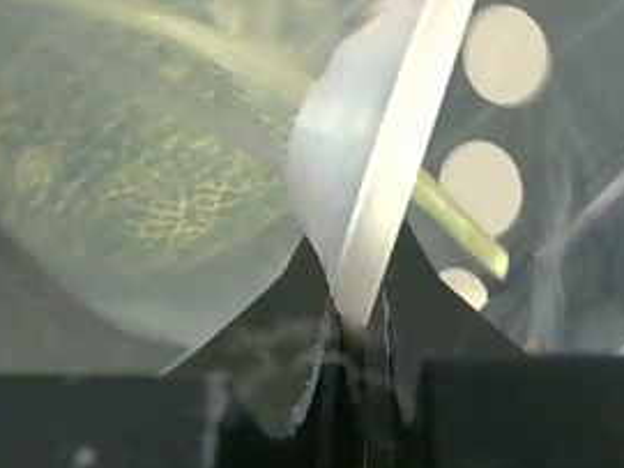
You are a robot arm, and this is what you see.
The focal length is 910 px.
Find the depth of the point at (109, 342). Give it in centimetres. 36.4 centimetres
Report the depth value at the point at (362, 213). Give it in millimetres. 107 millimetres
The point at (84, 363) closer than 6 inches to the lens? No
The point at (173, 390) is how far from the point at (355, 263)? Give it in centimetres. 7.7 centimetres
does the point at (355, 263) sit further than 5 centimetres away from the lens Yes
